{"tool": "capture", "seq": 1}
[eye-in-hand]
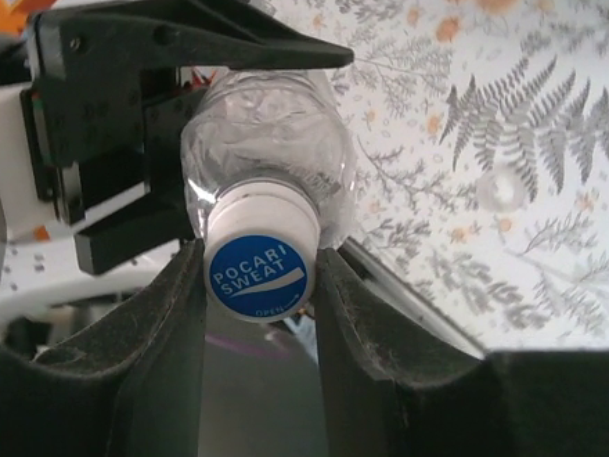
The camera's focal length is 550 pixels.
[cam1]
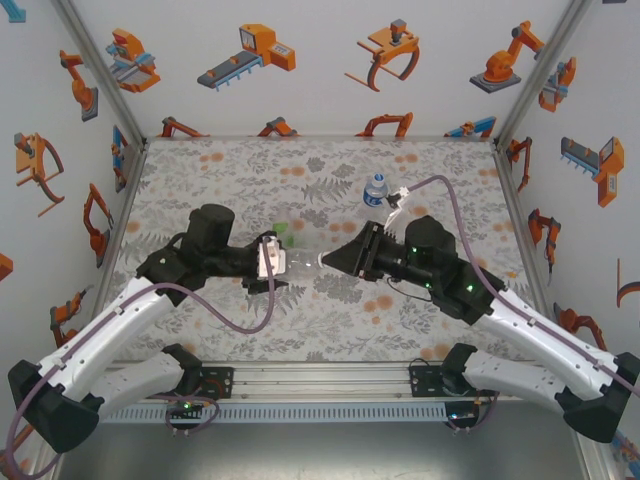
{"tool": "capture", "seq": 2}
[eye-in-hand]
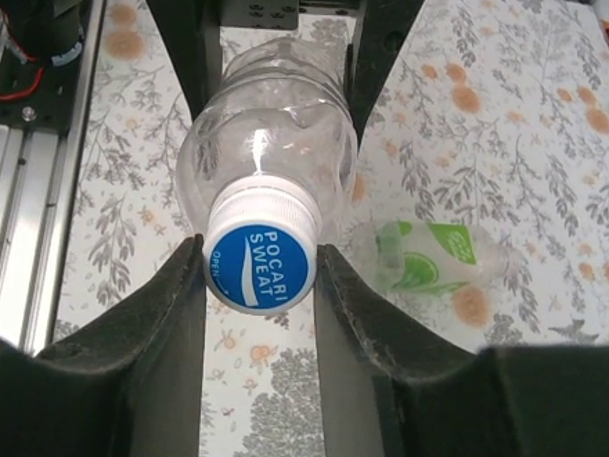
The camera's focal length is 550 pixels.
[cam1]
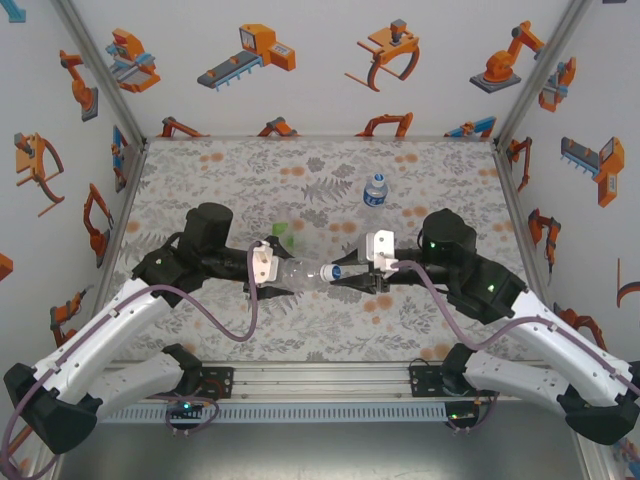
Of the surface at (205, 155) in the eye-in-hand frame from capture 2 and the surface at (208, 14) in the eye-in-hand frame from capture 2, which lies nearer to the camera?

The surface at (205, 155) in the eye-in-hand frame from capture 2.

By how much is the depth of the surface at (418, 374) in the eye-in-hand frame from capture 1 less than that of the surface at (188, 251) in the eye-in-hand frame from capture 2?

0.07 m.

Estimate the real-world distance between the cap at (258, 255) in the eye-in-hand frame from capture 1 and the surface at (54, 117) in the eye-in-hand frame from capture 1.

0.12 m.

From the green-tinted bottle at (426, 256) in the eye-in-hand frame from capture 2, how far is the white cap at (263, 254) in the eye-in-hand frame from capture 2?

0.37 m.

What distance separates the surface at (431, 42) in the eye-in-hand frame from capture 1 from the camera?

0.47 m.

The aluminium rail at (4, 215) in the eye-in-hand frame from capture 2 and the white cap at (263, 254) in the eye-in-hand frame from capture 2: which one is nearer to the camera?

The white cap.

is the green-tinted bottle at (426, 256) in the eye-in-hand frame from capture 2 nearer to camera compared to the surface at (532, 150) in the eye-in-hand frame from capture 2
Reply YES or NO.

YES.

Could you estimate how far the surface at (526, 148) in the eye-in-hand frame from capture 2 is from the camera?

0.67 m.

